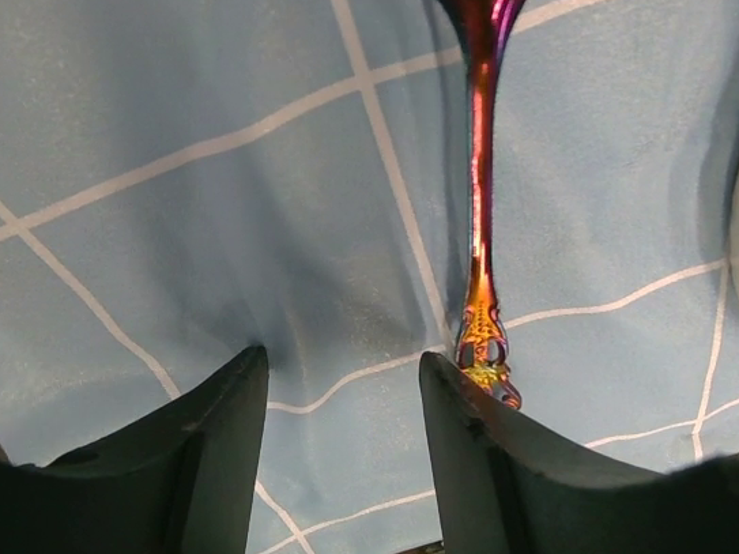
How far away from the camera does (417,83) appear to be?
0.106m

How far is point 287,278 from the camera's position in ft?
0.432

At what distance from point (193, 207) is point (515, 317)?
93 mm

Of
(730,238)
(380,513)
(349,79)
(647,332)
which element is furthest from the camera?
(380,513)

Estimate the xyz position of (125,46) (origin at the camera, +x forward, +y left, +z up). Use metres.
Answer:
(0.094, 0.043, 0.041)

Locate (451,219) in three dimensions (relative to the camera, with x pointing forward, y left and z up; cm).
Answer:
(12.8, -1.9, 1.4)

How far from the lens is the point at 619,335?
16.5cm

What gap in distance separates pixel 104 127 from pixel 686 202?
0.448 ft

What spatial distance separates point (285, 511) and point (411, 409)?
73 mm

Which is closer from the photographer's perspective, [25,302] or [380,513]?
[25,302]

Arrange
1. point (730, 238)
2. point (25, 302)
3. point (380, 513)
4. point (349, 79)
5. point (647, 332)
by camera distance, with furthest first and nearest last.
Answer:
point (380, 513)
point (647, 332)
point (730, 238)
point (25, 302)
point (349, 79)

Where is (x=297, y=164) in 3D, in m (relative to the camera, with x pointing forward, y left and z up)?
(0.113, 0.015, 0.024)

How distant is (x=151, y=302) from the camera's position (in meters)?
0.130

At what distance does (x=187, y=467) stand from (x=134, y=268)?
6.5cm

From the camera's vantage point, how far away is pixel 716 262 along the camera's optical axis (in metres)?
0.151

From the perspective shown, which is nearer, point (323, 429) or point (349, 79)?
point (349, 79)

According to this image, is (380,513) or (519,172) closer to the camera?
(519,172)

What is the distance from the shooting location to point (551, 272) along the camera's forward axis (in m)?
0.144

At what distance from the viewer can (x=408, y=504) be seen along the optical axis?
212 millimetres

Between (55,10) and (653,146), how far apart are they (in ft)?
0.410

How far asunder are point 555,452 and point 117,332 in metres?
0.109

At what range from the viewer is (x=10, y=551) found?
0.130ft

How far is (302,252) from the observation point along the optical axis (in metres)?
0.127
